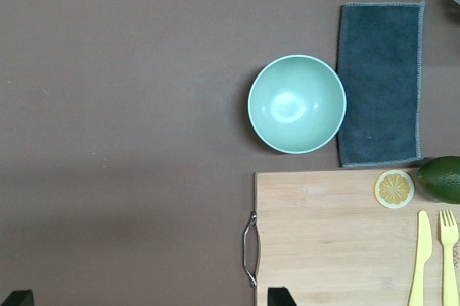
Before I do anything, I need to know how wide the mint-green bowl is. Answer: That'd be about 13.3 cm.
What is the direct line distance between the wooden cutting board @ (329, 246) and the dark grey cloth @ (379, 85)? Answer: ~25.1 cm
